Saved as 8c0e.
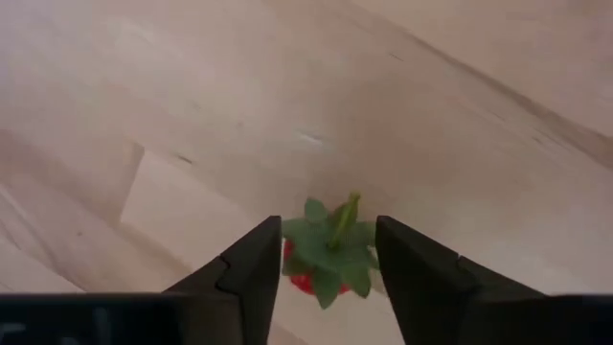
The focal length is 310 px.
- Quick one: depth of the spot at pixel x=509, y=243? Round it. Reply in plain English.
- Depth: 0.13 meters.
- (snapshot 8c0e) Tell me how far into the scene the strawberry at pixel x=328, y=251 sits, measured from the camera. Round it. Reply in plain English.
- It's roughly 0.11 meters from the lens.
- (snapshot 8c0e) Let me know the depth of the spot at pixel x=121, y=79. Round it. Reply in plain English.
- Looks like 0.14 meters.
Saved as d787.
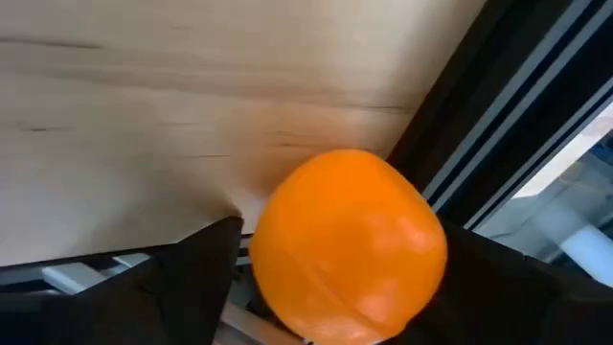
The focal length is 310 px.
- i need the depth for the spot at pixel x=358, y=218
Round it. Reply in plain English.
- Estimated at 0.08 meters.
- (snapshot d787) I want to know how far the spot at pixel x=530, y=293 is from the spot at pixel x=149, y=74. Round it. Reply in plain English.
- Estimated: 0.10 meters.
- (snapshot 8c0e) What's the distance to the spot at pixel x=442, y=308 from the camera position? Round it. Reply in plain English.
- Approximately 0.07 meters.
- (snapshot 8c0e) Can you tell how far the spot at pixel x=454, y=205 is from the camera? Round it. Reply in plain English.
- 0.13 meters.
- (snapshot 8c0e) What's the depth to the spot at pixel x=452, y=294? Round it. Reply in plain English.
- Looks like 0.06 meters.
